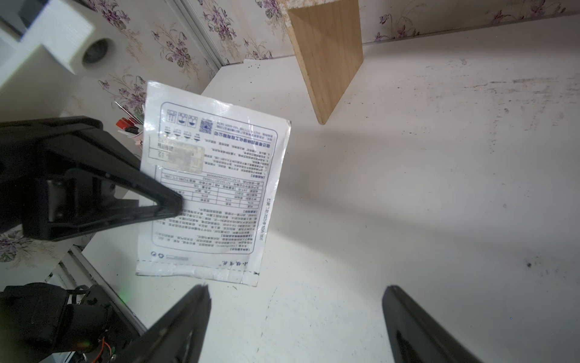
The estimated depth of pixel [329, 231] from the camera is 31.1cm.
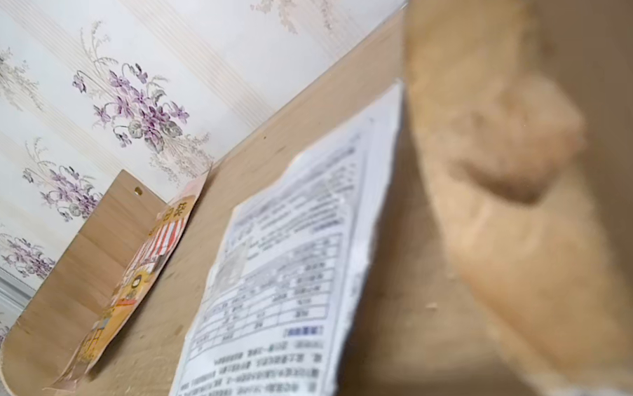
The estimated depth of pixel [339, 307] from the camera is 10.9cm.
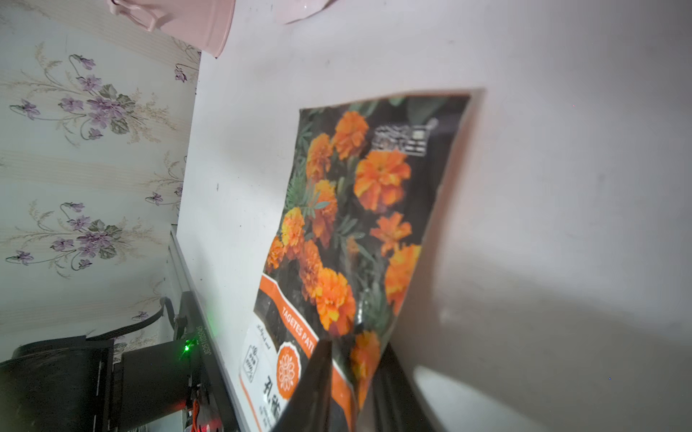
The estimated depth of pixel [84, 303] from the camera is 43.4cm.
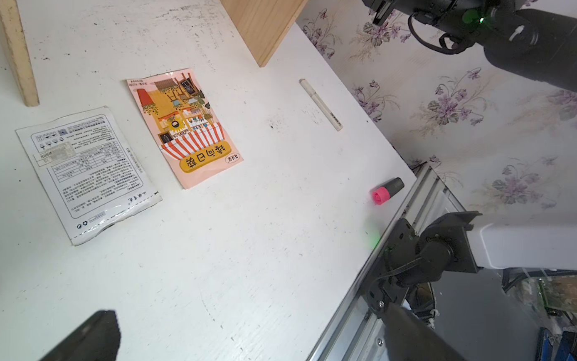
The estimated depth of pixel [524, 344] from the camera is 66.7cm.
